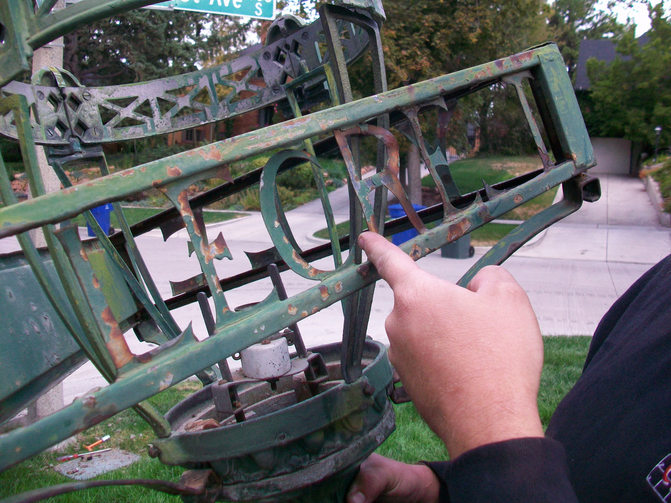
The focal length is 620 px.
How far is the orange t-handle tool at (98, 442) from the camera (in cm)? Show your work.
Edge pixels: (86, 448), (110, 437)
Actual size parallel to the image plane ≈ 16.7 cm
Apparent size = √((110 - 86)² + (448 - 437)²) = 26 px
Depth = focal length × actual size / apparent size = 620 × 16.7 / 26 = 398.2 cm
